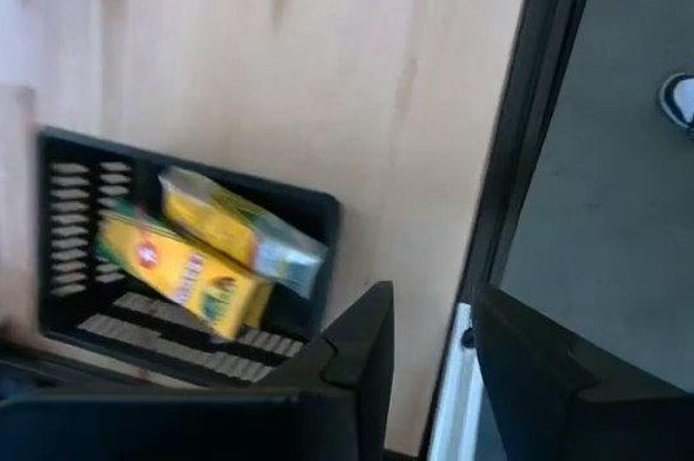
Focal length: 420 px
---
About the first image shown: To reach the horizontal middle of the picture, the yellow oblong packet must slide right.
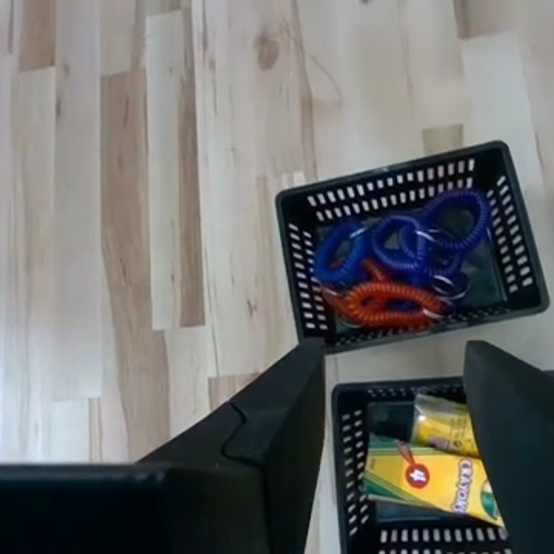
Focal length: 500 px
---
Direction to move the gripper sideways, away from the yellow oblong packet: left.
